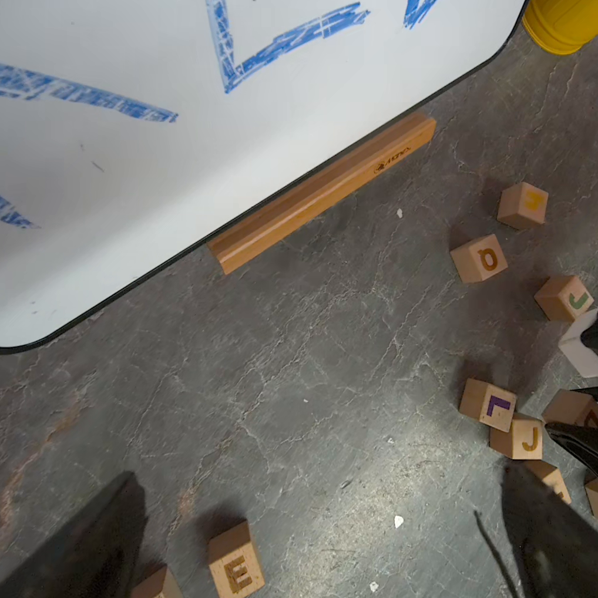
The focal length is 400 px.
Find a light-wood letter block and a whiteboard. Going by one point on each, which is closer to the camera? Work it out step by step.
Light-wood letter block: pixel (235, 561), depth ≈ 26.4 cm
Whiteboard: pixel (47, 88), depth ≈ 14.0 cm
Depths: 14.0 < 26.4
Closer to the camera: whiteboard
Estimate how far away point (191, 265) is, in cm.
30.6
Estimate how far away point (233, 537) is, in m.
0.28
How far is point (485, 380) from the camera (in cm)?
35.9
